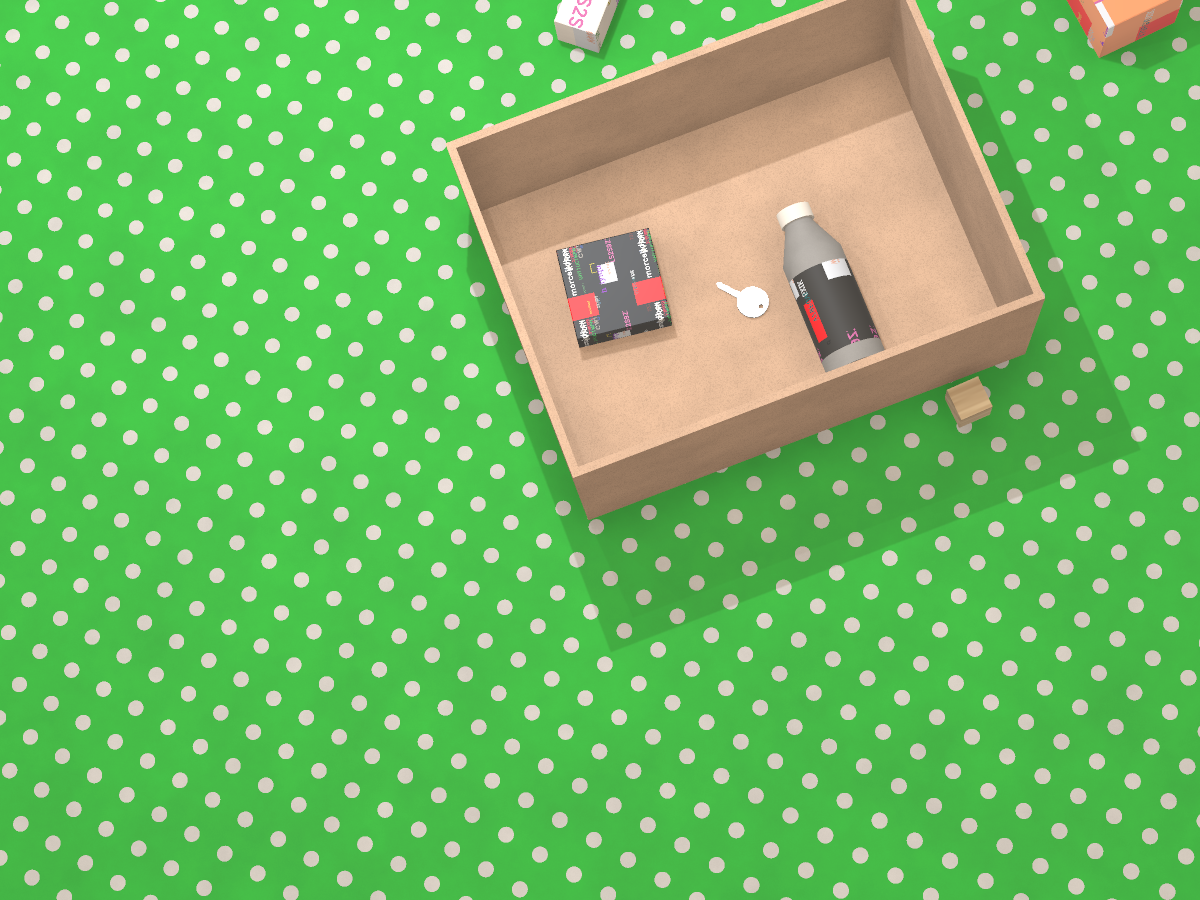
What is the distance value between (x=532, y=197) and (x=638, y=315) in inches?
6.02

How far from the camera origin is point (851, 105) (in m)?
2.27

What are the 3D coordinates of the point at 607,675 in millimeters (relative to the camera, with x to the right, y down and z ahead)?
(6, 190, 2171)

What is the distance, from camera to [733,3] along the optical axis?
2.30m

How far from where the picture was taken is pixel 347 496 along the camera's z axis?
2.22 m

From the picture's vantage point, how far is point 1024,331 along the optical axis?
2.13 m

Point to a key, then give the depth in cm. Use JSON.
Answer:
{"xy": [748, 300], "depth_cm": 223.0}

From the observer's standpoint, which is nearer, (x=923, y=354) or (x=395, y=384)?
(x=923, y=354)

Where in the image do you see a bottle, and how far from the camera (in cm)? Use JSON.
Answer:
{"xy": [826, 291], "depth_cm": 217.5}

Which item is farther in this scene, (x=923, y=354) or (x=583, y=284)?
(x=583, y=284)

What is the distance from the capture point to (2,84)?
2.33 meters

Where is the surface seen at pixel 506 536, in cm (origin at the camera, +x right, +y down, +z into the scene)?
(-8.0, 7.4, 220.4)

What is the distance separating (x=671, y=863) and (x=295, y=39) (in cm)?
80.6

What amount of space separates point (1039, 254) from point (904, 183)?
132 mm

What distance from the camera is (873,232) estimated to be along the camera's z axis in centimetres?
223.9

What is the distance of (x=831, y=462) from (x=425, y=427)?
351 mm

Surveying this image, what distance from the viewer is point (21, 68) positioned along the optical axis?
2.33 meters

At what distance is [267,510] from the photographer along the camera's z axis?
2223 millimetres
